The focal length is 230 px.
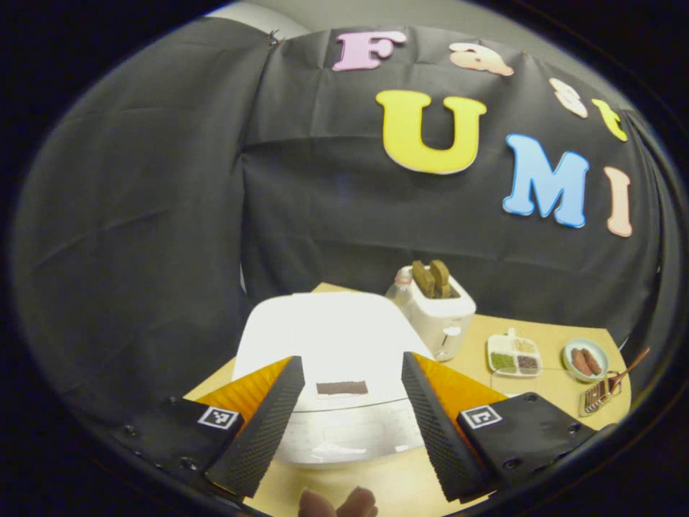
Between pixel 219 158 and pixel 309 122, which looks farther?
pixel 219 158

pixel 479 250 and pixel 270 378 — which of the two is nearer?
pixel 270 378

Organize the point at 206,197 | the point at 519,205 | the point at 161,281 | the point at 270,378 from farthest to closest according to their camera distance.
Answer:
the point at 206,197
the point at 161,281
the point at 519,205
the point at 270,378

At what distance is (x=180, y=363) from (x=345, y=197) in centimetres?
77.0

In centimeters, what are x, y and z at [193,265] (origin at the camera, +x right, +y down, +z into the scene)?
(-46.3, 2.1, 59.1)

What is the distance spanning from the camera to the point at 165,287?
0.503 meters

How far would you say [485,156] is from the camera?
383 millimetres

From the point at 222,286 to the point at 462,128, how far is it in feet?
2.829

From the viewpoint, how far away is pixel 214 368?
65.7cm

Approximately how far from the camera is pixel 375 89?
0.420m

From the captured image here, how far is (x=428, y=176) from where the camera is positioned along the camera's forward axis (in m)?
0.444

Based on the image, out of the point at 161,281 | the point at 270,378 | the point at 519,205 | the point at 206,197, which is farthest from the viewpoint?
the point at 206,197

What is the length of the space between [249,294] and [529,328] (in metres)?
0.891

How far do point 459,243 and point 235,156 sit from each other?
70.6 cm

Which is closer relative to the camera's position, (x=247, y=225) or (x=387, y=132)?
(x=387, y=132)

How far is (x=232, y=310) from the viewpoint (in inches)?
29.52

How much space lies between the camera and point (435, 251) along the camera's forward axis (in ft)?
1.624

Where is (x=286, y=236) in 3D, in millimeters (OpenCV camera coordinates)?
(-161, -70, 622)

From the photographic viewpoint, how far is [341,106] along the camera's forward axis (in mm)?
466

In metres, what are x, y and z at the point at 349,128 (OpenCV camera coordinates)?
(0.009, -0.362, 0.477)

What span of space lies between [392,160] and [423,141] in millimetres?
87

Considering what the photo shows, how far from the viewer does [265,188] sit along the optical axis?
1.969 ft

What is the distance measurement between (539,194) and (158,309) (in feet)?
3.365
